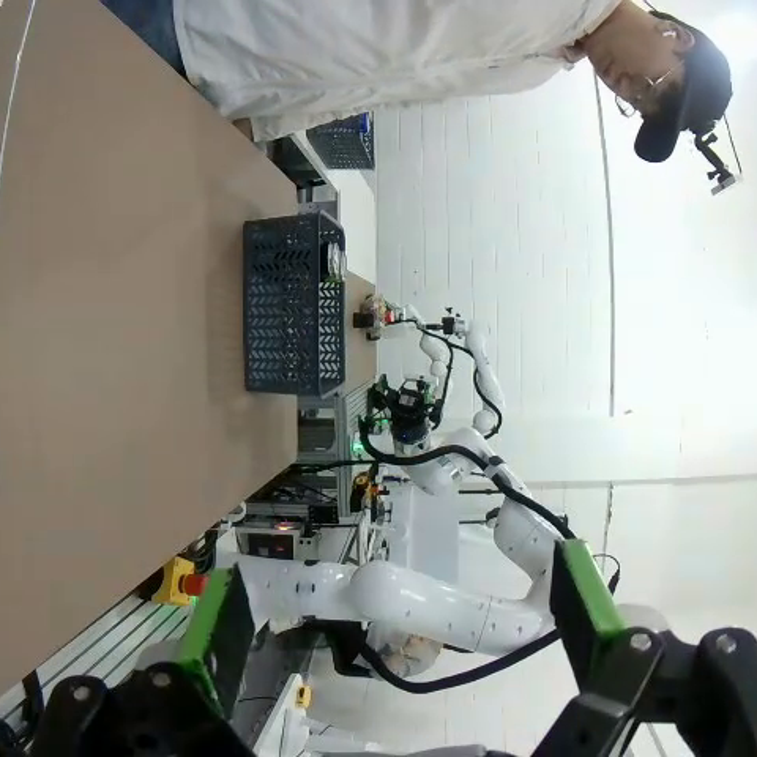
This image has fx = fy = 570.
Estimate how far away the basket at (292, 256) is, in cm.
89.2
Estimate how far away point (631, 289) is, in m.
4.07
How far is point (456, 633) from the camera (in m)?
0.92
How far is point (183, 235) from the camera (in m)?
0.66
